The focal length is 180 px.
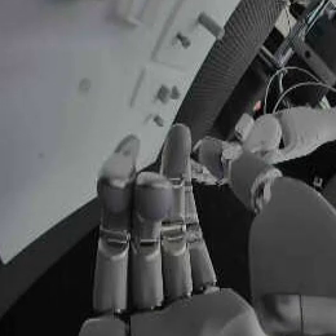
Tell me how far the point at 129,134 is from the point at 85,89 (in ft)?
0.44

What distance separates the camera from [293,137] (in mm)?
354

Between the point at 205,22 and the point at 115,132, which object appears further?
the point at 115,132

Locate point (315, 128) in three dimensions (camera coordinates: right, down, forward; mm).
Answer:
(368, -94, 330)

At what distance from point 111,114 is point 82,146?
0.178 feet

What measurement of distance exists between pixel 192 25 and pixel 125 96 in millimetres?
132

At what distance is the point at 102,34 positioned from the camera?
0.523 feet

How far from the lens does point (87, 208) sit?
33.3 centimetres

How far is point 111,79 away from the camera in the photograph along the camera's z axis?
0.21 meters

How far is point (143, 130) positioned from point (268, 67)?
1.14 meters

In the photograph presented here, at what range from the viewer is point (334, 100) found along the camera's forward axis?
1638mm

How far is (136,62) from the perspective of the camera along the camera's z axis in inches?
8.68

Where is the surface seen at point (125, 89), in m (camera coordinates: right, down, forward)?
(-0.062, -0.087, 0.239)

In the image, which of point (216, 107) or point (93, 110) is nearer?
point (93, 110)

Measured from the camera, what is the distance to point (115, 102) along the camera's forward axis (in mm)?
240

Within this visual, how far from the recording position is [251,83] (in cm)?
123.5

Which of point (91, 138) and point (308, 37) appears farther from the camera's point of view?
point (308, 37)

